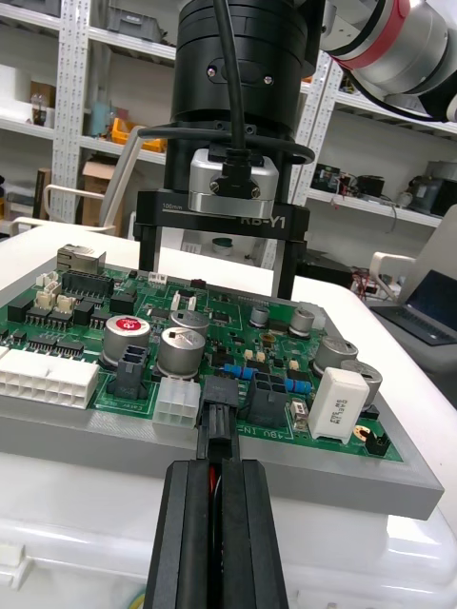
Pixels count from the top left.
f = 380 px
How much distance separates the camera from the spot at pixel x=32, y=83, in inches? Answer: Approx. 89.7 in
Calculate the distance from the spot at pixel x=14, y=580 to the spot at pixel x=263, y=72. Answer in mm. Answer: Approx. 269 mm
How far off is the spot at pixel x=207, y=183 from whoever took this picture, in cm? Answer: Approx. 17.4 cm
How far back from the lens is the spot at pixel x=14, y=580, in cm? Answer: Approx. 13.0 cm
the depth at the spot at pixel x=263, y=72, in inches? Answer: Approx. 8.6 in
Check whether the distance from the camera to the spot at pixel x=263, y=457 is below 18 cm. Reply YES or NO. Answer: YES
